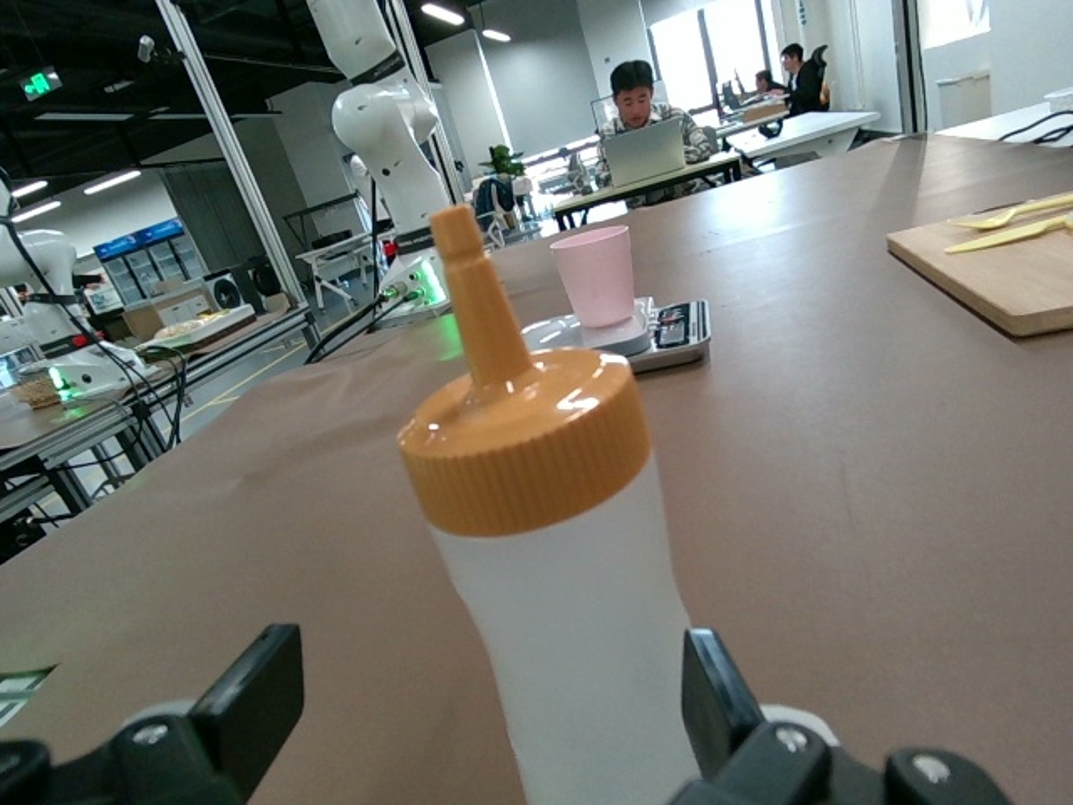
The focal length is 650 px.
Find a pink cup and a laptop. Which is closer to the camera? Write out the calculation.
Pink cup: pixel (594, 260), depth: about 58.9 cm
Laptop: pixel (646, 151), depth: about 269.1 cm
Comparison: 58.9 < 269.1
Closer to the camera: pink cup
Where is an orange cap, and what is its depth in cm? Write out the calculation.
Location: (533, 436)
Endpoints: (449, 209), (553, 522)
Size in the image = sqrt((553 - 449)^2 + (522 - 209)^2) = 330 px
Physical size: about 6.4 cm
Distance = focal length * physical size / size in the image = 650 * 6.4 / 330 = 12.6 cm
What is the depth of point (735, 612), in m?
0.279
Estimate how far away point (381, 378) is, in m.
0.841
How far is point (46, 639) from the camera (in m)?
0.441
